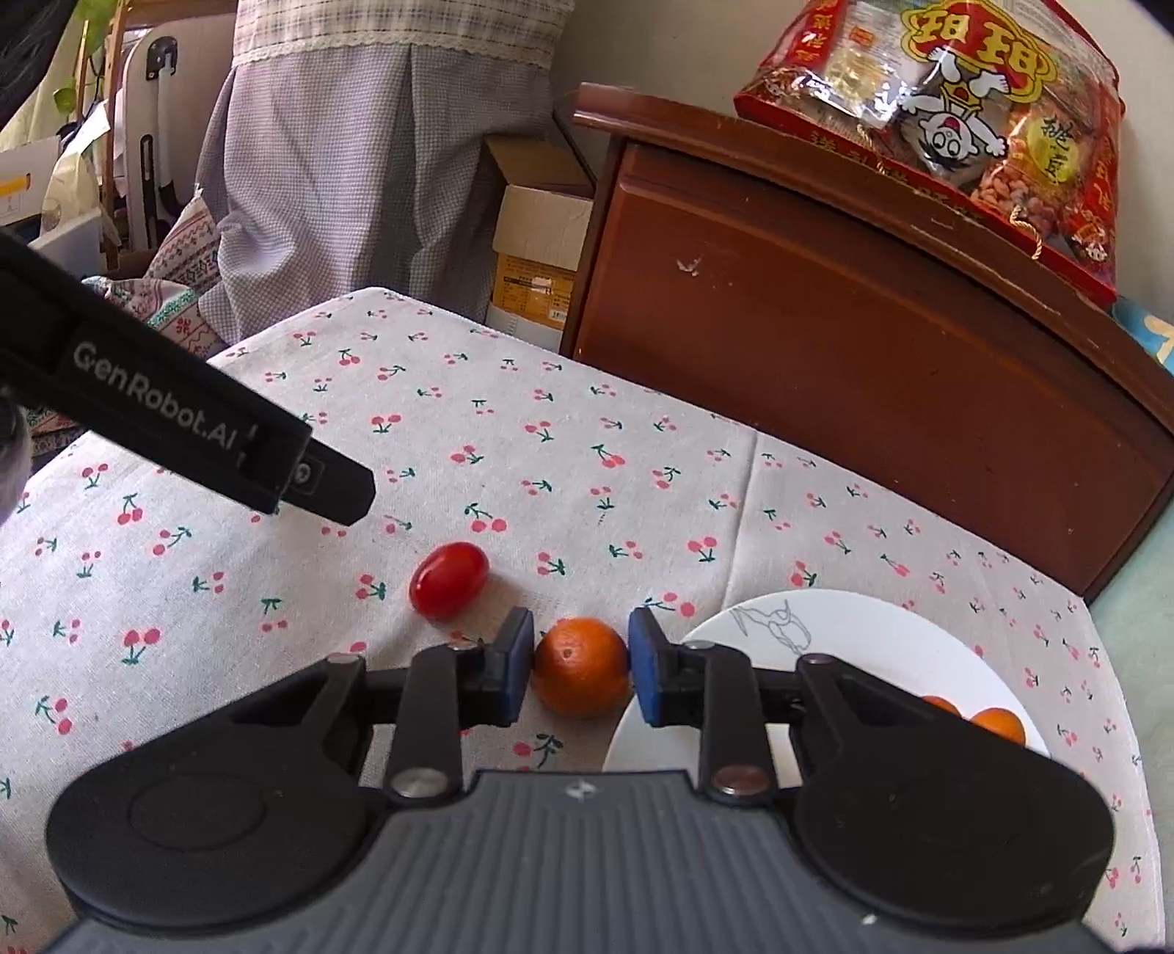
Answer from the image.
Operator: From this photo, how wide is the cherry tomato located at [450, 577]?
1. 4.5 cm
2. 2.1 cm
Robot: 2. 2.1 cm
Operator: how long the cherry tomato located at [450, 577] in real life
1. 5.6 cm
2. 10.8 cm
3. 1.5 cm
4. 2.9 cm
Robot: 4. 2.9 cm
